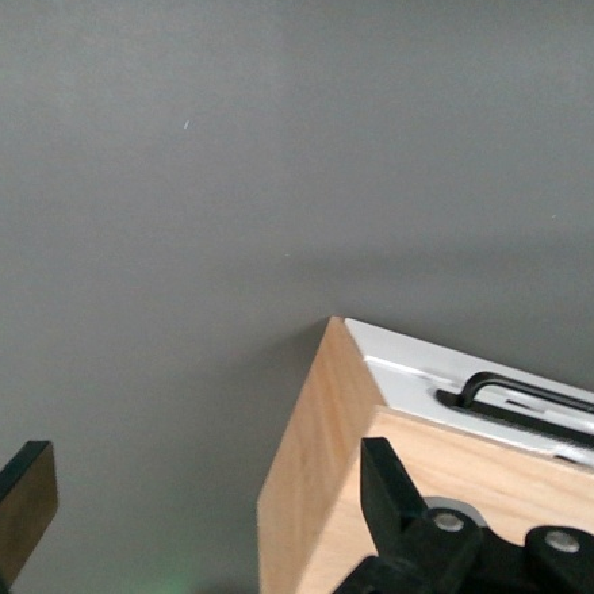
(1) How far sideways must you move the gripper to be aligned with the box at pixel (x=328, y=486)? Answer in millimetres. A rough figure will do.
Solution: 79 to the right
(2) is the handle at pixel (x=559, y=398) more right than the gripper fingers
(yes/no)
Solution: yes
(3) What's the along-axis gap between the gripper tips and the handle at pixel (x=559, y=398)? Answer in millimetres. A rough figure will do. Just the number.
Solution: 268
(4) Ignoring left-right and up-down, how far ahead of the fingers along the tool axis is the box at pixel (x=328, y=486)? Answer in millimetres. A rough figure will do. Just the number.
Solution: 249
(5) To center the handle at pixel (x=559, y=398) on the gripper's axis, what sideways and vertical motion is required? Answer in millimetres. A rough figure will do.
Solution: 276 to the right and 65 down
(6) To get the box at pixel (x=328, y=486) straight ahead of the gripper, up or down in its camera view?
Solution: down
